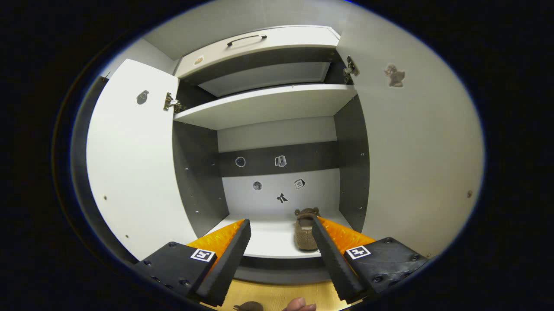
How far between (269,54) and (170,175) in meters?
0.440

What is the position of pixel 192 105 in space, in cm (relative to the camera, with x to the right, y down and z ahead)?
(-28.6, -20.4, 36.8)

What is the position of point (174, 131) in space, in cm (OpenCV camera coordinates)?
(-28.8, -8.5, 30.0)

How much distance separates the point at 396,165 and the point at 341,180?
0.362m

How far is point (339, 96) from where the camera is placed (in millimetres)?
274

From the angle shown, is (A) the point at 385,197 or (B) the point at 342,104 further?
(B) the point at 342,104

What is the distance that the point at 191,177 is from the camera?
0.372 m

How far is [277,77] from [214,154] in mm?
427

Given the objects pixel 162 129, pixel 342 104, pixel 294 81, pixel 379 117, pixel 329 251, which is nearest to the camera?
pixel 329 251

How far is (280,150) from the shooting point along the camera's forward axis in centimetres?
55.2

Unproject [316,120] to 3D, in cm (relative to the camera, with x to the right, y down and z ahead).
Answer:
(15.5, -17.4, 52.3)

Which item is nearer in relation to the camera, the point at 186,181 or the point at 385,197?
the point at 385,197

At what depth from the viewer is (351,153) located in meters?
0.374

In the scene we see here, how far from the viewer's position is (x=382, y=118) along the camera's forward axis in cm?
17.2

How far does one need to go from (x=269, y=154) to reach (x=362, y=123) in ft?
1.232

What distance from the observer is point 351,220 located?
0.365 m

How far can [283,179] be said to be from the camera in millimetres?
556

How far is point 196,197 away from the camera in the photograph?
0.382 metres

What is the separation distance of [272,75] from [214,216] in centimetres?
63.5

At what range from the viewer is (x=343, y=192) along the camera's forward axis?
0.472 m

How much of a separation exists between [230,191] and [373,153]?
0.566m

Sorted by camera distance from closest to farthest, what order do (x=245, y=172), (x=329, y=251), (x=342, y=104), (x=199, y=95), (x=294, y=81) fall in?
(x=329, y=251) → (x=342, y=104) → (x=199, y=95) → (x=294, y=81) → (x=245, y=172)
